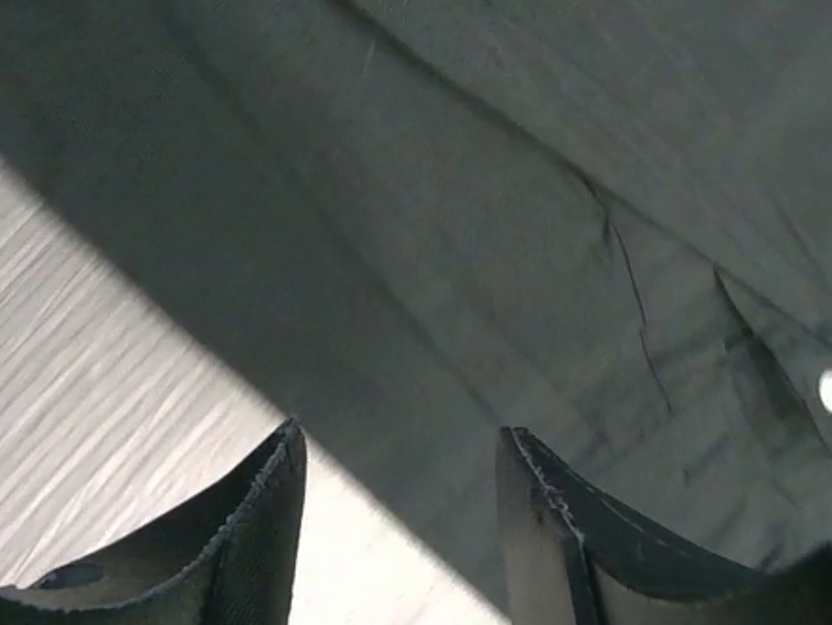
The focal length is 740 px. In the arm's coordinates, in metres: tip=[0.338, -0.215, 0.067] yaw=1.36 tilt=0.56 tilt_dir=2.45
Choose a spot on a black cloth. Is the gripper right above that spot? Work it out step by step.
Black cloth: at (575, 174)
Spot straight below the gripper: (353, 345)
Error right in the picture: about 0.060 m
Error up in the picture: about 0.043 m
Picture right, in the arm's axes = (cos(yaw), sin(yaw)) = (cos(1.36), sin(1.36)) = (0.209, 0.978)
Picture up, in the arm's axes = (-sin(yaw), cos(yaw)) = (-0.978, 0.209)
Move = error right * picture right + error up * picture up = 0.060 * (0.209, 0.978) + 0.043 * (-0.978, 0.209) = (-0.030, 0.068) m
Target = tip + move = (0.338, -0.215) + (-0.030, 0.068) = (0.308, -0.147) m
Distance to move = sqrt((-0.030)^2 + 0.068^2) = 0.074 m
Lined up (within 0.02 m)? 0.074 >= 0.02, so no
